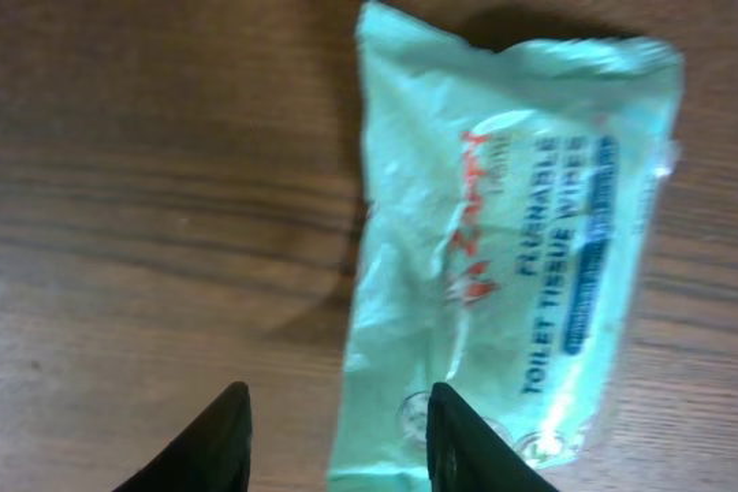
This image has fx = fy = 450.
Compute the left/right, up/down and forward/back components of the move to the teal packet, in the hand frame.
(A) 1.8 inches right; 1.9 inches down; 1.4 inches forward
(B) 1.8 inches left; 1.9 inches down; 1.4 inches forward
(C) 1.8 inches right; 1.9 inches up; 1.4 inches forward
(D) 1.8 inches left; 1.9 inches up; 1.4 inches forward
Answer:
(C) 1.8 inches right; 1.9 inches up; 1.4 inches forward
